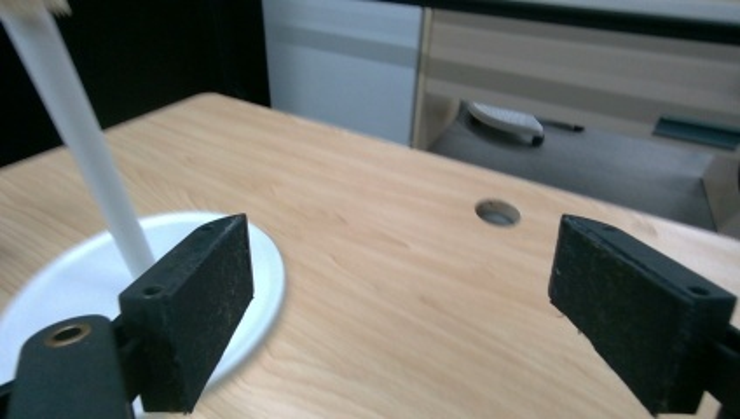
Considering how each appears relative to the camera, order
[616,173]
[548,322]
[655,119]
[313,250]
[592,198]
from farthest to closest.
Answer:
[616,173] > [592,198] > [655,119] > [313,250] > [548,322]

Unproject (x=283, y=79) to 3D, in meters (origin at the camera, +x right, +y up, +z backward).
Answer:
(-0.395, 0.598, -1.747)

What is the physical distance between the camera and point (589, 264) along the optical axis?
8.4 cm

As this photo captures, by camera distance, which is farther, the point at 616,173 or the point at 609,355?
the point at 616,173

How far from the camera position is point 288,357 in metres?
0.277

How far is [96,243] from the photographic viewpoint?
1.136 ft

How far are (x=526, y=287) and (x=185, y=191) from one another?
14.84 inches

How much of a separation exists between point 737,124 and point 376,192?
1284 mm

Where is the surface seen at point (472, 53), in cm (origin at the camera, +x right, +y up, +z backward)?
(36.7, 55.6, -134.8)

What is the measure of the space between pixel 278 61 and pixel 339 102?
34.0 centimetres

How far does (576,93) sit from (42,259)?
55.79 inches

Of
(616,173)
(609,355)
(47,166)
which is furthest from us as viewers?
(616,173)

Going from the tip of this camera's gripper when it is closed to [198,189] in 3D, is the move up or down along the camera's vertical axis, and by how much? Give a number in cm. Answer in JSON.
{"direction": "up", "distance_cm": 2.9}

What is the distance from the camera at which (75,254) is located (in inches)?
13.19

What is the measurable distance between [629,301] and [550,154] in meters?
1.939

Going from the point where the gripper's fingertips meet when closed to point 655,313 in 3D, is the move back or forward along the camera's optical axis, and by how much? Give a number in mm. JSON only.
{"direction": "back", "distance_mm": 45}

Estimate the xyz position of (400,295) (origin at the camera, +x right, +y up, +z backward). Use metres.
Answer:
(0.027, -0.075, -0.326)

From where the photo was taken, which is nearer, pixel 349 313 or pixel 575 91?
pixel 349 313

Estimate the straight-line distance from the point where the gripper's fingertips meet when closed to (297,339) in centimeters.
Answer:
20.9

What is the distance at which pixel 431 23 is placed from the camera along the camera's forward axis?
53.36 inches

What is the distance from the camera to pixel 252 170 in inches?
18.87

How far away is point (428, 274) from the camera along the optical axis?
347 millimetres

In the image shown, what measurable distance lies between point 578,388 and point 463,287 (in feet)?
0.366

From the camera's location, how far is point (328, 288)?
0.329 metres

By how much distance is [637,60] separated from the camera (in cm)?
113.7

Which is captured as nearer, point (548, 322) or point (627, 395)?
point (627, 395)

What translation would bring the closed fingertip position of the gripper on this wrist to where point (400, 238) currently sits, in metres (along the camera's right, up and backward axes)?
(0.023, -0.023, -0.274)
